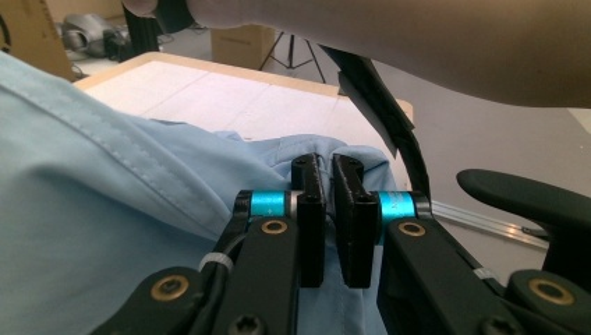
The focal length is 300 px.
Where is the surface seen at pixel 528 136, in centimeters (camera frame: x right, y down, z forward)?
(142.1, -18.9, 182.8)

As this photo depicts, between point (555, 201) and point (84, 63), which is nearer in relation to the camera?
point (555, 201)

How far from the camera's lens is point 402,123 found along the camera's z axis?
210 millimetres

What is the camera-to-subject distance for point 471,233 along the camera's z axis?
3.570ft

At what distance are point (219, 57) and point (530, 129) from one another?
2.224 m

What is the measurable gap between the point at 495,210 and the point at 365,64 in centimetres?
128.1

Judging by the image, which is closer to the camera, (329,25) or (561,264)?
(329,25)

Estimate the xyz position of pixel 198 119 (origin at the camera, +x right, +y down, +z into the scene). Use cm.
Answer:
(-13.9, -6.8, 43.2)

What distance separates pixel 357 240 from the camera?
84 millimetres

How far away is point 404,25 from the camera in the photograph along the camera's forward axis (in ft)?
0.562

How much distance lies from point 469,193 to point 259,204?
1.208 ft

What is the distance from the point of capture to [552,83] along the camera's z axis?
17.6 cm

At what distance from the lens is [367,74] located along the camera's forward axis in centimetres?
20.5

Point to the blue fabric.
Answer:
(105, 210)

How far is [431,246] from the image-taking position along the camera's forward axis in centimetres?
6.6

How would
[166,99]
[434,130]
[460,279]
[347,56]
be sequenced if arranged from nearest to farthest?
[460,279]
[347,56]
[166,99]
[434,130]

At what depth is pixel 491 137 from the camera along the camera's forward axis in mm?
1771

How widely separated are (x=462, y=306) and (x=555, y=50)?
0.182m
